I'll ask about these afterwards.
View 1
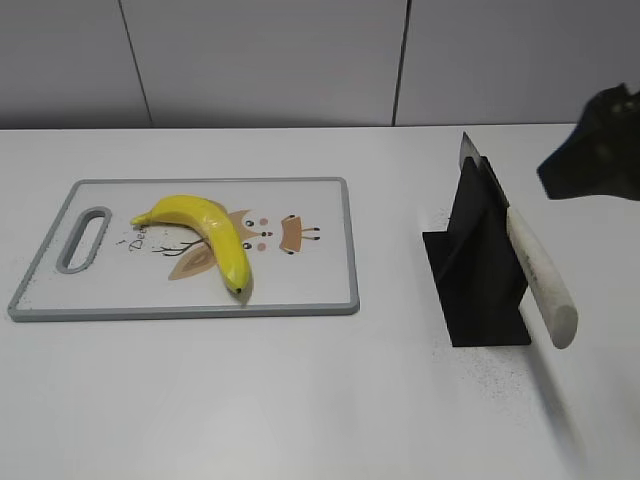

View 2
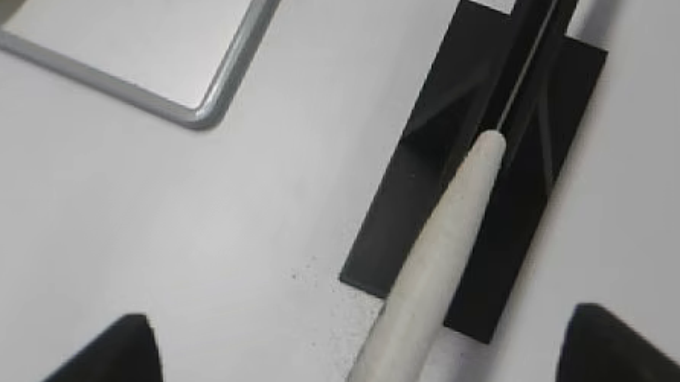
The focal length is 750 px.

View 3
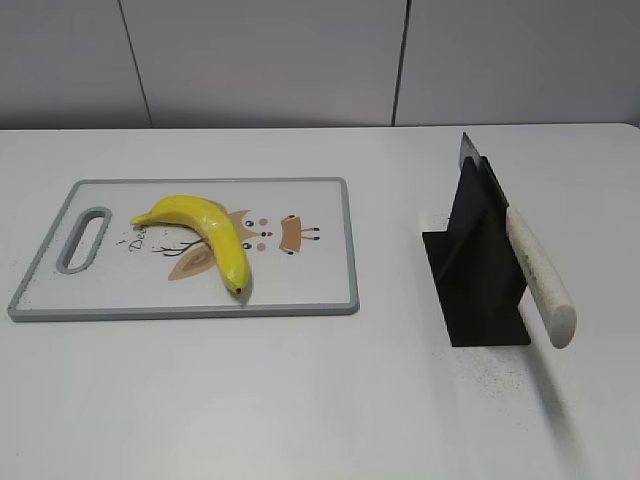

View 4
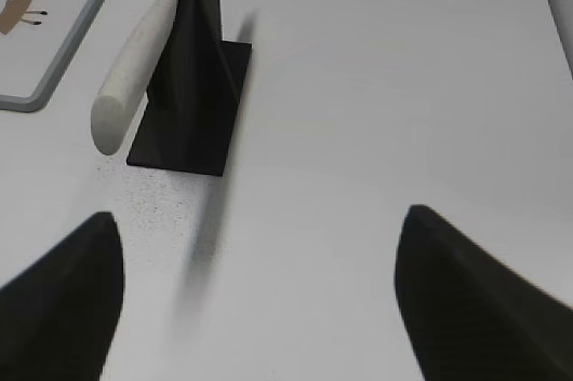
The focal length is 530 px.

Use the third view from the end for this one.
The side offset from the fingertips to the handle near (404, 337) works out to 13 millimeters to the right.
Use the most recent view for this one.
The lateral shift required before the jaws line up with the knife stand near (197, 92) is 47 millimeters to the left.
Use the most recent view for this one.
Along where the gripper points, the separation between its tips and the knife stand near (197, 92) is 296 millimeters.
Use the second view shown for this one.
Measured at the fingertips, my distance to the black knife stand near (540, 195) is 248 millimeters.
